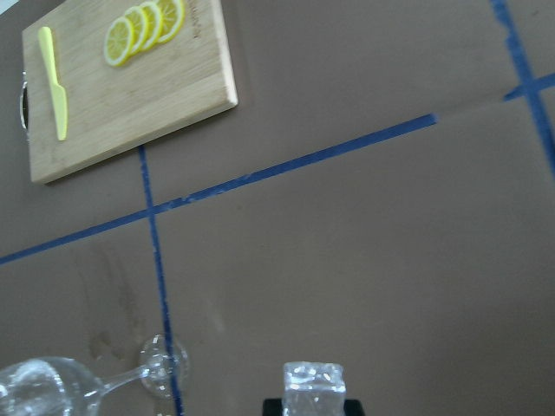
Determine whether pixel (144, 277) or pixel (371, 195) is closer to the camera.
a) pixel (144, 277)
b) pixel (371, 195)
b
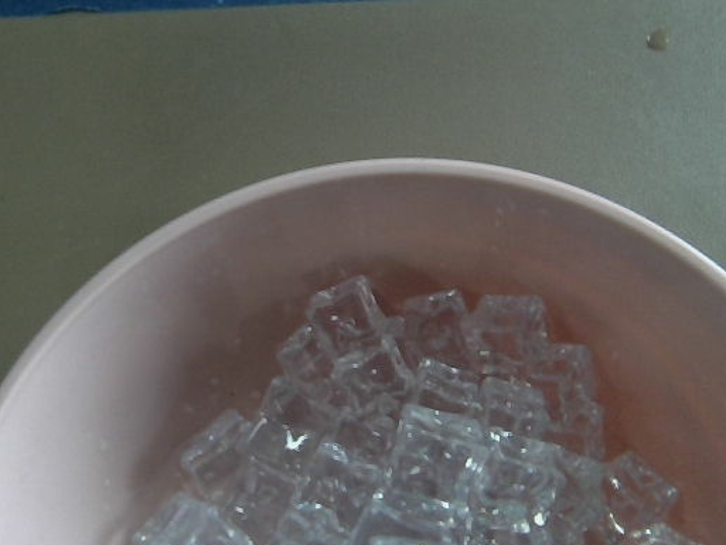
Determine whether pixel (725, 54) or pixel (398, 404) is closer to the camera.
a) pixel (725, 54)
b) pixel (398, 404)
b
